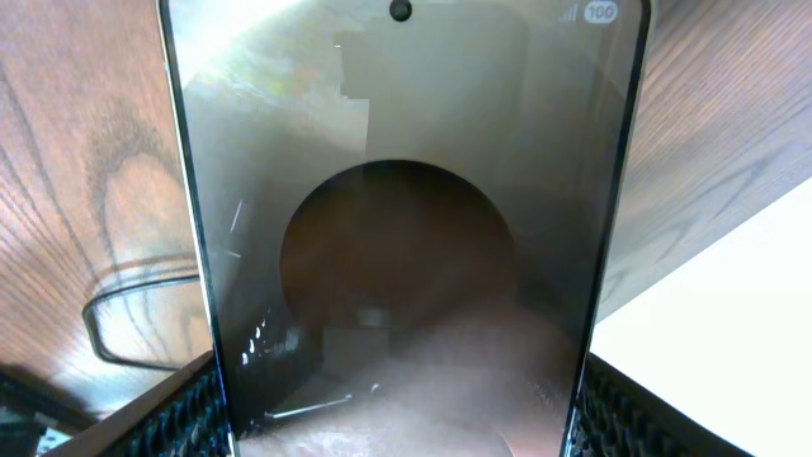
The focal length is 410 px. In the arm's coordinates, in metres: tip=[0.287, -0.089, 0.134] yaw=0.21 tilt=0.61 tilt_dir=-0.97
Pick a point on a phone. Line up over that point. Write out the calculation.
Phone: pixel (404, 127)
Going straight down, the gripper lands at: (405, 374)
Error right in the image ≈ 0.007 m
Error up in the image ≈ 0.049 m
Image right, in the arm's axes = (cos(yaw), sin(yaw)) = (cos(0.21), sin(0.21)) = (0.978, 0.208)
Image up, in the arm's axes = (-sin(yaw), cos(yaw)) = (-0.208, 0.978)
Move = error right * image right + error up * image up = 0.007 * (0.978, 0.208) + 0.049 * (-0.208, 0.978) = (-0.003, 0.049) m
Target = tip + move = (0.287, -0.089) + (-0.003, 0.049) = (0.284, -0.040) m
Distance to move = sqrt((-0.003)^2 + 0.049^2) = 0.049 m
Lined up before moving (within 0.02 m)? 0.049 >= 0.02, so no
